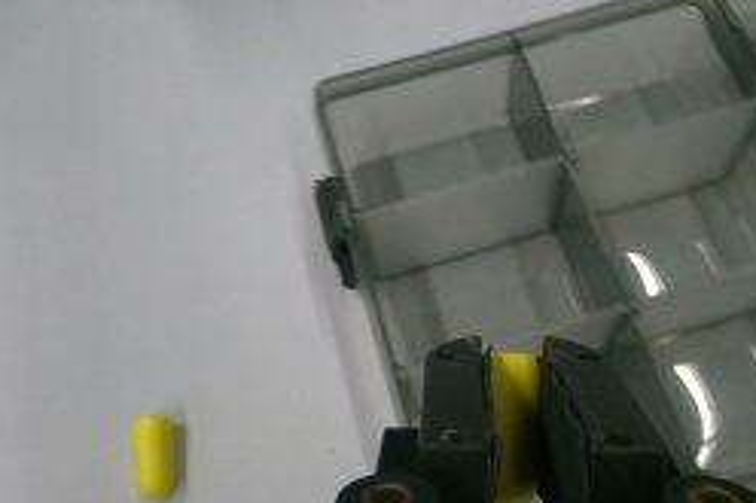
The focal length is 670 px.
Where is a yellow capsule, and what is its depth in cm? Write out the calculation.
Location: (150, 428)
Endpoints: (153, 416), (153, 498)
Size in pixels = 498 − 416 = 82 px
Physical size ≈ 2.5 cm
Distance from the camera = focal length × physical size / size in pixels = 670 × 2.5 / 82 = 20.4 cm
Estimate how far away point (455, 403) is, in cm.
7.8
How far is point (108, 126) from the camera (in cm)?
25.5
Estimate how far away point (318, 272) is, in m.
0.23
